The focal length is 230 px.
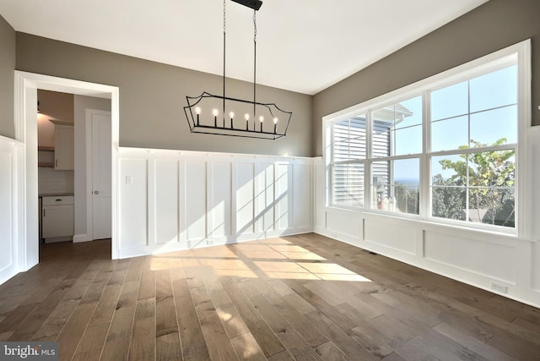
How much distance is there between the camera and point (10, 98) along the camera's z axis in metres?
2.85

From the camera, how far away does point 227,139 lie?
168 inches

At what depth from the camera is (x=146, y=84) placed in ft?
12.0

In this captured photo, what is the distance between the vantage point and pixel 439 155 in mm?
3006

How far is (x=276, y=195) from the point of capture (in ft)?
15.4

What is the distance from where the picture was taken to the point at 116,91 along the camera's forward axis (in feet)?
11.3

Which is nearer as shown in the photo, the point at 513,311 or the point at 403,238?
the point at 513,311

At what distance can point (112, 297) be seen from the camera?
2.33m

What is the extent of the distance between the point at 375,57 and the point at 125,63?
3898 millimetres

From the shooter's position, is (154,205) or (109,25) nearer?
(109,25)

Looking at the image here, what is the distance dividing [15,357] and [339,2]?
161 inches

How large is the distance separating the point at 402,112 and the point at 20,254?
221 inches

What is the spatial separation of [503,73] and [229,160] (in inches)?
149

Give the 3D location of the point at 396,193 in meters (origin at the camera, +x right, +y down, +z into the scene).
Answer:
(1.98, 0.20, 3.59)

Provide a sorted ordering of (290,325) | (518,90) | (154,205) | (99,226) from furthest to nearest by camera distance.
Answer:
(99,226)
(154,205)
(518,90)
(290,325)

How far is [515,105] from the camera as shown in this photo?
2369 mm

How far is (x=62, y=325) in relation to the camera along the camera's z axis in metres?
1.86

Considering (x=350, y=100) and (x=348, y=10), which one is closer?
(x=348, y=10)

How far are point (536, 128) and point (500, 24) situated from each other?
45.8 inches

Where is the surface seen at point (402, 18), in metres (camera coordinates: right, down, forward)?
(1.58, -1.93, 2.72)

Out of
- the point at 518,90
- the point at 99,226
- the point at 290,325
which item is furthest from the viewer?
the point at 99,226

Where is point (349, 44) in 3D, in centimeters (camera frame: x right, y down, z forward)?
(114, -194, 326)

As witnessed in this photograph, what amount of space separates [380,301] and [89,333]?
8.35 feet
